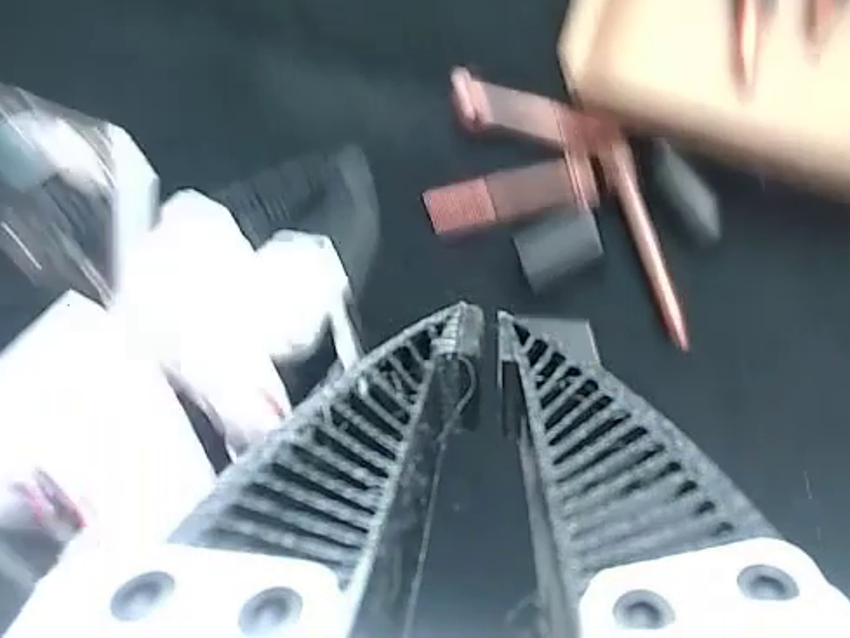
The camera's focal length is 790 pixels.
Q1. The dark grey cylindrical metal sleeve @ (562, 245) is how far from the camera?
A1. 12.8 inches

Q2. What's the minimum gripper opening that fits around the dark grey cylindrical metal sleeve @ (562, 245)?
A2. 1.4 inches

